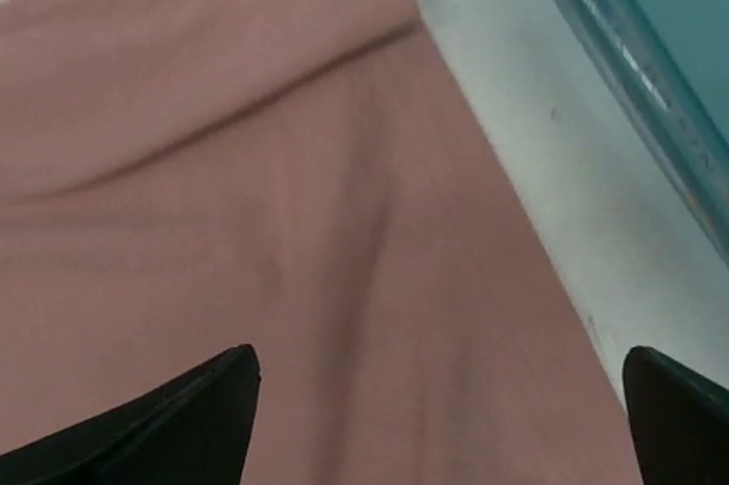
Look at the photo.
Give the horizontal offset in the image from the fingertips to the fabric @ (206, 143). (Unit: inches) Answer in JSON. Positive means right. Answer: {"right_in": -3.4}
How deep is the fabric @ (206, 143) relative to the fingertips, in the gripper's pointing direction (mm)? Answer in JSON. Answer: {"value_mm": 116}
